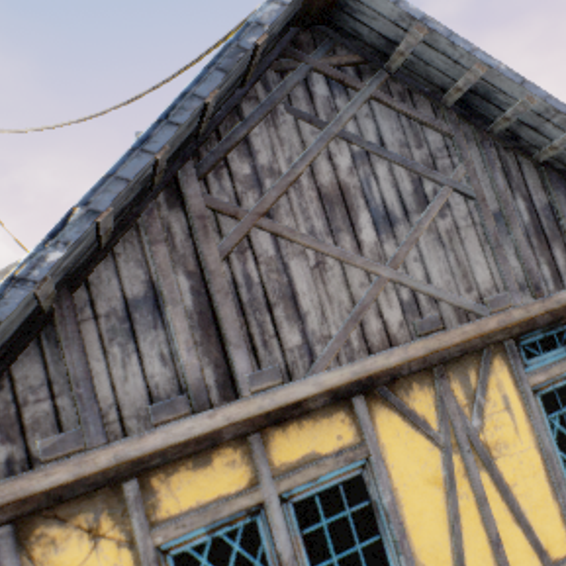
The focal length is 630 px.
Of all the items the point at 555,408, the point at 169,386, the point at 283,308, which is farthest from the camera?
the point at 555,408

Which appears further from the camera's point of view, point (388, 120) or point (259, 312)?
point (388, 120)

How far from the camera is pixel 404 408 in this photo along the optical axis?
474 centimetres

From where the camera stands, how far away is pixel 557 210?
17.1 ft

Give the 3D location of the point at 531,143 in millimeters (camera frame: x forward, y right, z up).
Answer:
(5152, 2195, 1237)

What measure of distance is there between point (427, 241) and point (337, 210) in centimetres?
77

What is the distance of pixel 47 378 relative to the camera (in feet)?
13.3

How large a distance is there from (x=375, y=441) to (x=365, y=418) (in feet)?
0.60

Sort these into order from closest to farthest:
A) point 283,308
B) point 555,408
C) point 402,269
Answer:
point 283,308
point 402,269
point 555,408

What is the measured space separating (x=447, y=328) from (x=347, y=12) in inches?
101

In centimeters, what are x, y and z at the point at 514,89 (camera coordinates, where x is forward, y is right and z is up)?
(466, 184, 156)

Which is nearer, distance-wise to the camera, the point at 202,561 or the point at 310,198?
the point at 202,561

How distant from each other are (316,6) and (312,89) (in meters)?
0.61

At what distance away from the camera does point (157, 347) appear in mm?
4211

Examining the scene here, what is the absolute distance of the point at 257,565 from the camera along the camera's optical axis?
4.31 metres

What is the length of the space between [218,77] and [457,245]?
2242 millimetres

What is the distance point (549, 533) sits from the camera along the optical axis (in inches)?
190

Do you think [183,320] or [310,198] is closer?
[183,320]

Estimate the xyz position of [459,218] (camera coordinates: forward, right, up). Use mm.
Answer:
(4959, 1460, 541)

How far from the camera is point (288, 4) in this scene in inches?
166

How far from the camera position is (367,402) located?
4710 millimetres

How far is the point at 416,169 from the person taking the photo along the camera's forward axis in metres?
4.93

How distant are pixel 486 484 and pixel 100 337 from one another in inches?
118
